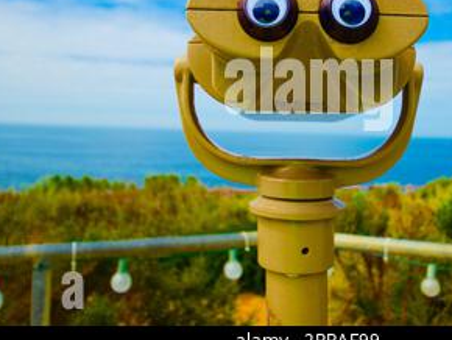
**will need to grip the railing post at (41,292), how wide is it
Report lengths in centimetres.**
5.2 cm.

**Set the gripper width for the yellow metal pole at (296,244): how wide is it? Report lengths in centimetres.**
13.1 cm.

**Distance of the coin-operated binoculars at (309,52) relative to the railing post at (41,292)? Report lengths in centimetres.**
136.1 cm.

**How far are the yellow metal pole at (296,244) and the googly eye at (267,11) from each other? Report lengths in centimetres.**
40.3 cm.

